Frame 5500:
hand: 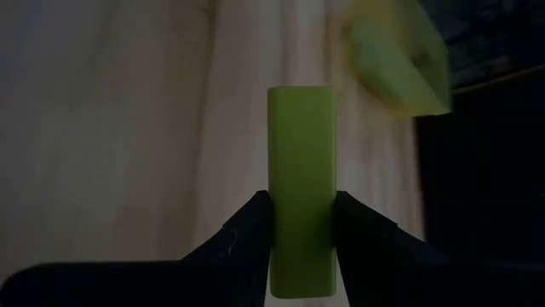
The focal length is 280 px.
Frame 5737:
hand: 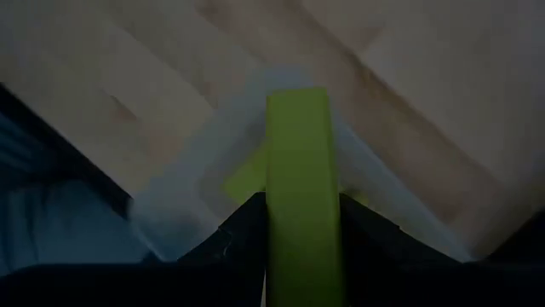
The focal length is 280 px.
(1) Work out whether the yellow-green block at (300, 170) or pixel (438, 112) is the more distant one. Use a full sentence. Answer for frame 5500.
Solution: Of the yellow-green block at (300, 170) and pixel (438, 112), the more distant from the viewpoint is pixel (438, 112).
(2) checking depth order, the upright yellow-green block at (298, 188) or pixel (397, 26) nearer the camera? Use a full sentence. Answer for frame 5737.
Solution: Between the upright yellow-green block at (298, 188) and pixel (397, 26), the one closer to the camera is the upright yellow-green block at (298, 188).
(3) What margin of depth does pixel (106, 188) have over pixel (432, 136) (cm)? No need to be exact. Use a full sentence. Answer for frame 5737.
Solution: Seen from the camera, pixel (106, 188) lies further off than pixel (432, 136) by about 4 cm.
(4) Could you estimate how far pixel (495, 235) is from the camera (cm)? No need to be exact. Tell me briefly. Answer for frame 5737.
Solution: Measured from the camera, pixel (495, 235) is 19 cm away.
